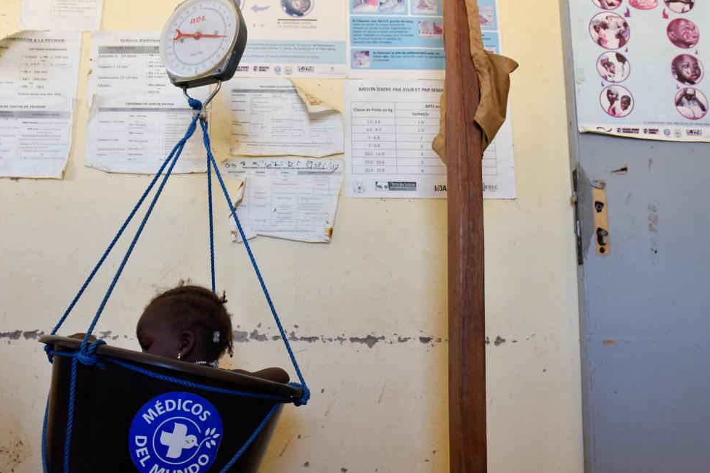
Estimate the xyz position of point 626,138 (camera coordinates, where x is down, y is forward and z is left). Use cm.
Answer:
(-24, 143, -66)

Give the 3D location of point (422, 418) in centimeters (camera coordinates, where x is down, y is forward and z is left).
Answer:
(42, 130, -16)

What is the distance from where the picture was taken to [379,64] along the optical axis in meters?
1.44

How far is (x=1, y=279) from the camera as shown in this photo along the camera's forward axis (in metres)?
1.27

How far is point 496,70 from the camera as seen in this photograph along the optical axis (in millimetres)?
1209

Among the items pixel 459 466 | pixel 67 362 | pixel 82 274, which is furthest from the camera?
pixel 82 274

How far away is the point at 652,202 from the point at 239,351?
1047 millimetres

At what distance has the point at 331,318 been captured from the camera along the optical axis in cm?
132

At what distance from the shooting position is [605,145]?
1429 millimetres

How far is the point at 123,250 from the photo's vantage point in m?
1.30

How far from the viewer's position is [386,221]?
137 cm

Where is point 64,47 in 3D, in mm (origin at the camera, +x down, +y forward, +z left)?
(-468, 1377, 719)

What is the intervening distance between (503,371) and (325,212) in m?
0.56

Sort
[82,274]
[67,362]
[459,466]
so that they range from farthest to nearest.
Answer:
[82,274]
[459,466]
[67,362]

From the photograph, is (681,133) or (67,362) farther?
(681,133)

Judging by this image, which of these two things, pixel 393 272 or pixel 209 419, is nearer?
pixel 209 419

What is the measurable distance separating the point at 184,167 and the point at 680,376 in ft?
4.13

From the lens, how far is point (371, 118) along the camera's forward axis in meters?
1.41

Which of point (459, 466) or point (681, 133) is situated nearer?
point (459, 466)

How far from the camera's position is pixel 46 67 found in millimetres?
1366

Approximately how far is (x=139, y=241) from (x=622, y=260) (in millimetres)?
1146

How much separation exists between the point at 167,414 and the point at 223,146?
77 centimetres

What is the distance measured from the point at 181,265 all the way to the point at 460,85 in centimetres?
74
